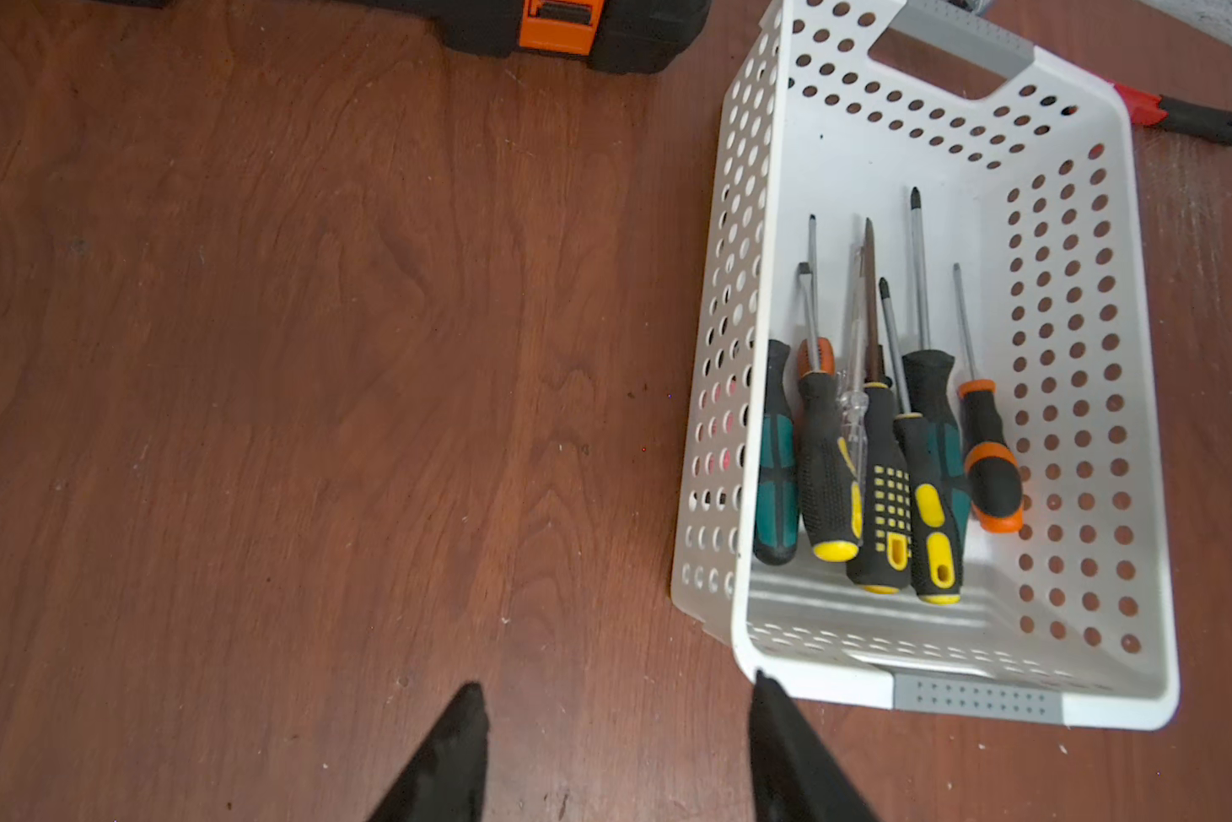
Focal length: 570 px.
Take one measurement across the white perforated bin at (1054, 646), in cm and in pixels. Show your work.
Actual span ≈ 29.9 cm
Opposite edges: (916, 710), (991, 25)
Apparent span = sqrt((991 - 916)^2 + (710 - 25)^2) = 689 px
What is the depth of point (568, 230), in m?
0.29
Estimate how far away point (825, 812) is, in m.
0.07
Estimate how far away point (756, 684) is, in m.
0.10
